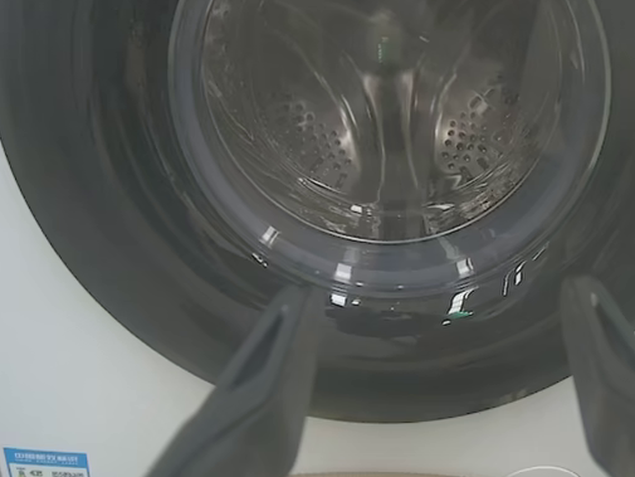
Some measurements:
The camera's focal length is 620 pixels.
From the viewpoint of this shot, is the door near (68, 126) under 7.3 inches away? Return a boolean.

false

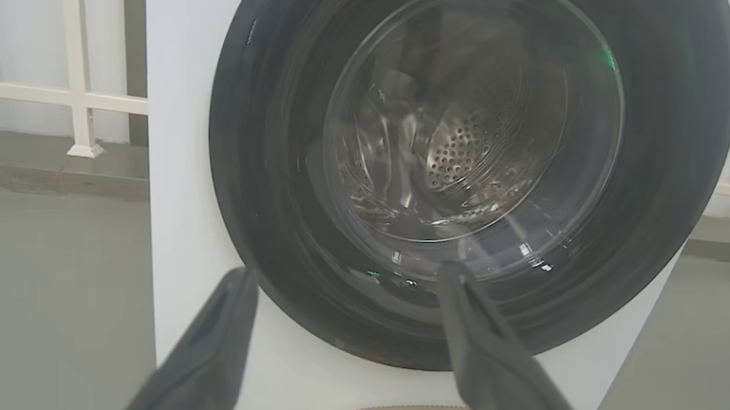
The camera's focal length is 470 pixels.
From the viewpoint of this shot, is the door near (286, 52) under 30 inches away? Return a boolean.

true

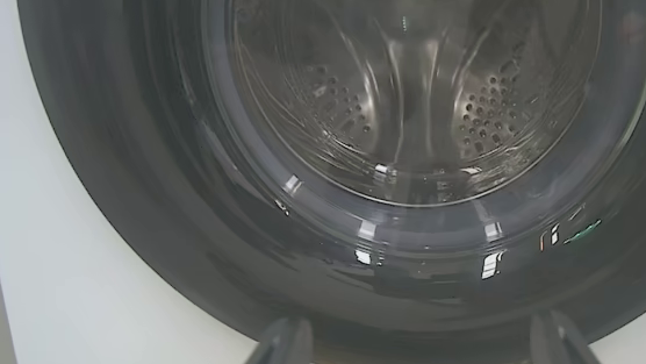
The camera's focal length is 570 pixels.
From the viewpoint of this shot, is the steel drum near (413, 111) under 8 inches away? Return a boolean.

false

